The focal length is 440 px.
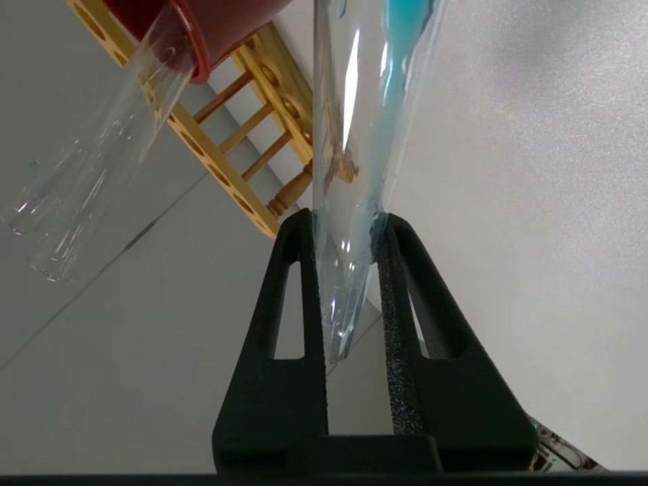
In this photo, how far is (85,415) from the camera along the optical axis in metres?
0.544

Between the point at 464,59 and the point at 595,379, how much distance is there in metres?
0.264

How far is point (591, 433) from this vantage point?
1.383 ft

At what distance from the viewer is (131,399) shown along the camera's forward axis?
1.874ft

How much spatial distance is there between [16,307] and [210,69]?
0.453 meters

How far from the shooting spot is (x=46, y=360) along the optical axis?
49.8 cm

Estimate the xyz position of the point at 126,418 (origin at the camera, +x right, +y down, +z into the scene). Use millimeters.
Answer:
(-266, 237, 576)

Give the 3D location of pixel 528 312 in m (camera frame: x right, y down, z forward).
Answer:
(0.150, 0.051, 0.324)

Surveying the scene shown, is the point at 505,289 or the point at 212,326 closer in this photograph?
the point at 505,289

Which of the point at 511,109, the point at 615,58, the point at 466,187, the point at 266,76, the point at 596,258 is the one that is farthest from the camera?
the point at 266,76

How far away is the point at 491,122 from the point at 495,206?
0.065 m

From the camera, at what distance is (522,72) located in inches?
6.67

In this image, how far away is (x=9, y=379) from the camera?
48.1 centimetres

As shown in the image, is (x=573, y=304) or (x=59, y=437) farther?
(x=59, y=437)

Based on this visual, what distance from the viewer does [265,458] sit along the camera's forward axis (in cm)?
6.7

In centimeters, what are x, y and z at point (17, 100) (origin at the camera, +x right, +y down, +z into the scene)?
(-29.2, -13.5, 39.9)

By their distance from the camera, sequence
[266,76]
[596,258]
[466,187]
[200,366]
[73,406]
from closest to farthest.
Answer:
[596,258]
[466,187]
[266,76]
[73,406]
[200,366]

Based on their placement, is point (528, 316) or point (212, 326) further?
point (212, 326)

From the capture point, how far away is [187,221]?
54.3cm

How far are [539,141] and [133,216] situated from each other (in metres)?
0.445

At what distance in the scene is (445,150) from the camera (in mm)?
248

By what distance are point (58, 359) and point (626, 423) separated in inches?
22.55

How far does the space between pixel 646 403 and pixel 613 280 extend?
0.434ft
